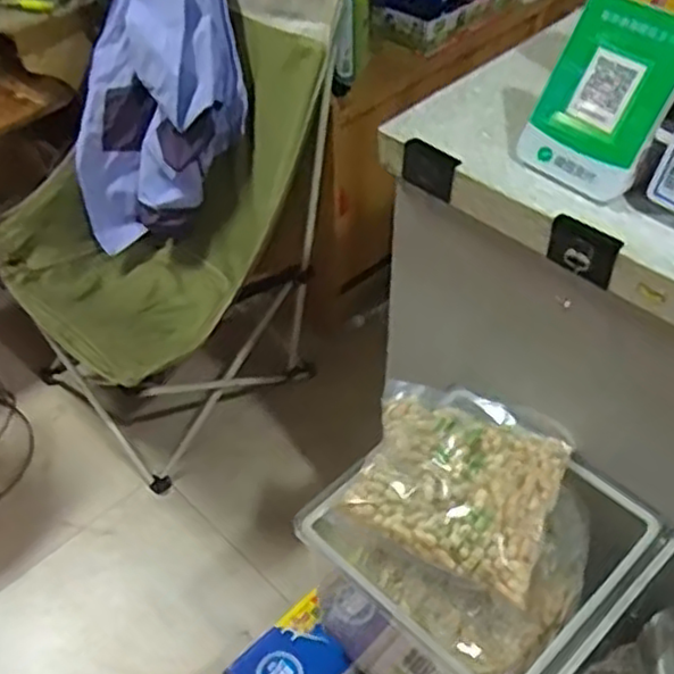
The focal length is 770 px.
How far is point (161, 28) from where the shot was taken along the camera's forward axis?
57.32 inches

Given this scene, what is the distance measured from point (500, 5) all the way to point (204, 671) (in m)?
1.52

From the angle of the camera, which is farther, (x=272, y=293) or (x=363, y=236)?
(x=363, y=236)

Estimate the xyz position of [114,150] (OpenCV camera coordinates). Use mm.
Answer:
(-478, -397, 1661)

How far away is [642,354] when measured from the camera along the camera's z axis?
3.062 ft

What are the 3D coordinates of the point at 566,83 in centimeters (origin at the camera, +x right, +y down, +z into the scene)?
(21.7, -23.9, 75.9)

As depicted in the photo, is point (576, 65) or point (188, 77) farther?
point (188, 77)

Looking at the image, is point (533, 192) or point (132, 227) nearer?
point (533, 192)

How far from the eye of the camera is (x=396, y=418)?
0.89 m

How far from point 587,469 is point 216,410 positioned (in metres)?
0.99

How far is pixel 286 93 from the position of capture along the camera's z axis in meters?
1.39

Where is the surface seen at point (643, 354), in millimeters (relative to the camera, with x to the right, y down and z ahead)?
(363, 22, 932)

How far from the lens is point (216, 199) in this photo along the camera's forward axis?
5.511ft

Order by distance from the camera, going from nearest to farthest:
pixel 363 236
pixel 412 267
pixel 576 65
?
pixel 576 65, pixel 412 267, pixel 363 236

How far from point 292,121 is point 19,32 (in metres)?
0.64

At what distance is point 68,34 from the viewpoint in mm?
1655

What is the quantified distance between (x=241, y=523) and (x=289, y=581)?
205 mm

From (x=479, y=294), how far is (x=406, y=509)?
0.982 ft

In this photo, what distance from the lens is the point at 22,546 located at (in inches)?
64.81

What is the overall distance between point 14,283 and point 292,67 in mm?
739

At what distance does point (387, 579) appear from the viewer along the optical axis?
2.854ft

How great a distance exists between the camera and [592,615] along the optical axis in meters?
0.79

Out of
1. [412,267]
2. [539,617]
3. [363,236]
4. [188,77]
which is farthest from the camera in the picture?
[363,236]
